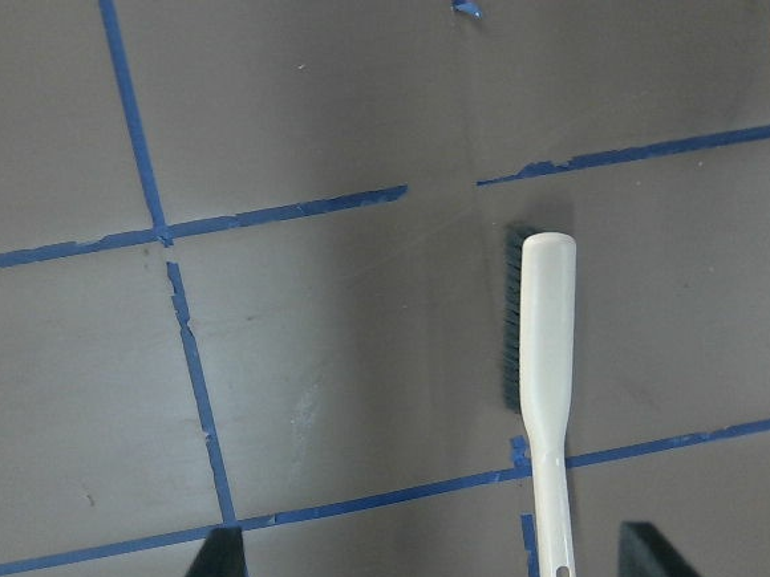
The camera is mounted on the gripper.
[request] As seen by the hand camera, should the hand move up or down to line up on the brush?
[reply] up
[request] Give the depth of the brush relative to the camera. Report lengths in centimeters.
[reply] 42.5 cm
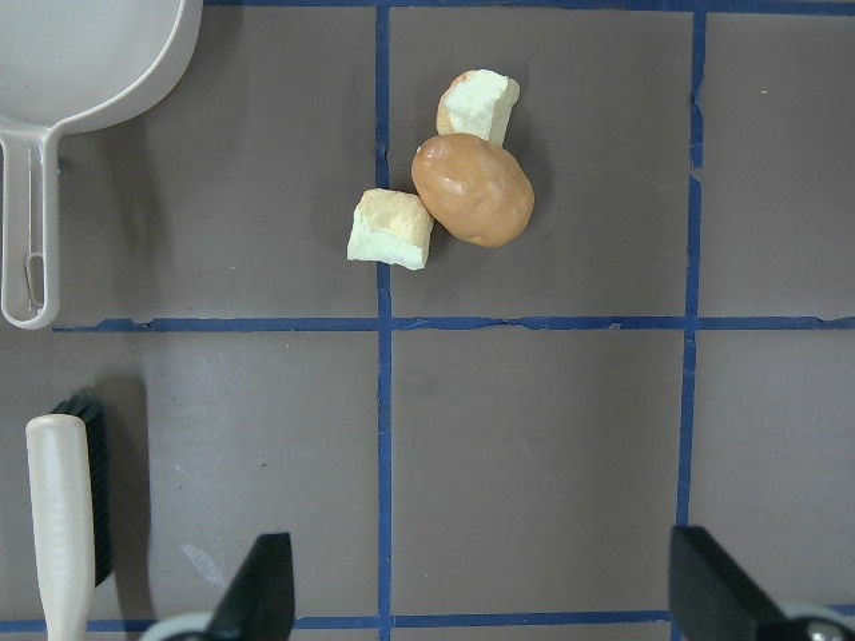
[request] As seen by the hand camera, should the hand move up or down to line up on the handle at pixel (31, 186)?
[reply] up
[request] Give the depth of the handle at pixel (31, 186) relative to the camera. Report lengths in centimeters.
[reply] 40.3 cm
